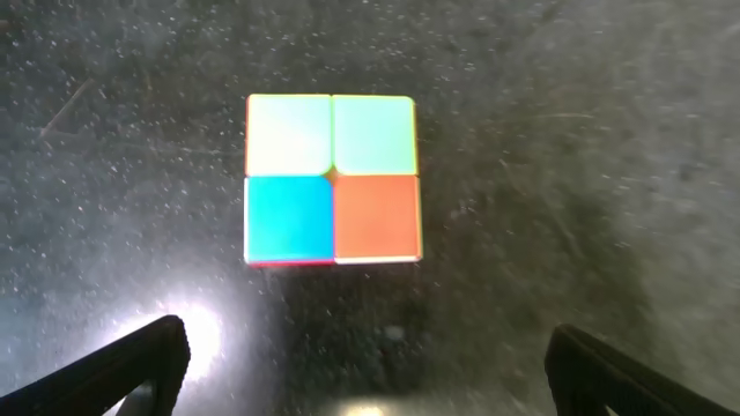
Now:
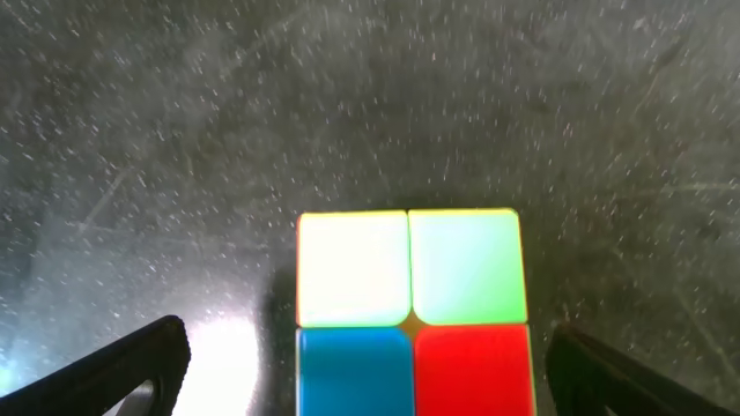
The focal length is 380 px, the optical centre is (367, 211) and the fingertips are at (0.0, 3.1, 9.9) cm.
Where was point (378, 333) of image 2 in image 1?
[307, 180]
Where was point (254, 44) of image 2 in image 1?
out of view
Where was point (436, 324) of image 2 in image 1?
[350, 174]
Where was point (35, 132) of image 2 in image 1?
out of view
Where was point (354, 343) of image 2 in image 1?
[289, 186]
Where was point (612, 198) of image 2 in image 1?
[500, 121]
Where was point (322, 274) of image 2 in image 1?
[265, 137]
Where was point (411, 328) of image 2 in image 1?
[331, 178]
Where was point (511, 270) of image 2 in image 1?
[406, 140]
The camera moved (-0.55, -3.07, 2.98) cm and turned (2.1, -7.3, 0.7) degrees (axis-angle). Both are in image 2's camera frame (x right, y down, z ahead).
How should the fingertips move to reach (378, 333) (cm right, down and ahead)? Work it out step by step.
Same point in image 1: (307, 180)
Lens distortion: small
Without the rotation = (307, 180) rotated by (-2.1, 7.3, -0.7) degrees = (356, 195)
Shift in y = 195 - 333 = -138 px
Pixels from centre = 195 - 211 = -16 px
Depth = (focal length × move down - pixels from centre × move ahead) / shift = (380 × (-3.07) - (-16) × 2.98) / (-138) = (-1166.6 - (-47.68)) / (-138) = -1118.92 / (-138) = 8.1 cm
Right of the camera = (x - centre x) × depth / focal length = (378 - 367) × 8.1 / 380 = 0.2 cm
Down from the camera = (y - centre y) × depth / focal length = (333 - 211) × 8.1 / 380 = 2.6 cm
From the fingertips = (right, down, depth) - fingertips = (0.2, 2.6, 8.1) - (0.0, 3.1, 9.9) = (0.2, -0.5, -1.8) cm
Between the fingers? maybe
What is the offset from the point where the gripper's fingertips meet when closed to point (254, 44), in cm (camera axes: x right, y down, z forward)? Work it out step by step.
Same point in image 1: out of view, so can't triangulate
Depth by eye ≈ 14.9 cm
Right of the camera = (x - centre x) × depth / focal length = (254 - 367) × 14.9 / 380 = -4.4 cm
Down from the camera = (y - centre y) × depth / focal length = (44 - 211) × 14.9 / 380 = -6.5 cm
From the fingertips = (right, down, depth) - fingertips = (-4.4, -6.5, 14.9) - (0.0, 3.1, 9.9) = (-4.4, -9.6, 5.0) cm
Between the fingers? no
